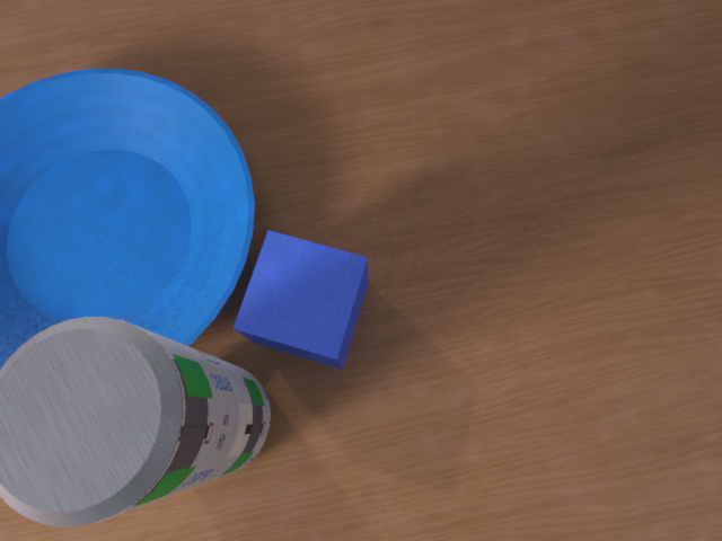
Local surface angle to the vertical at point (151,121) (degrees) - 57 degrees
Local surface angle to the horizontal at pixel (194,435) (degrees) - 90 degrees
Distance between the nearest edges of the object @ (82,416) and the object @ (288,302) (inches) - 0.5 inches
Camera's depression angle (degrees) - 74 degrees
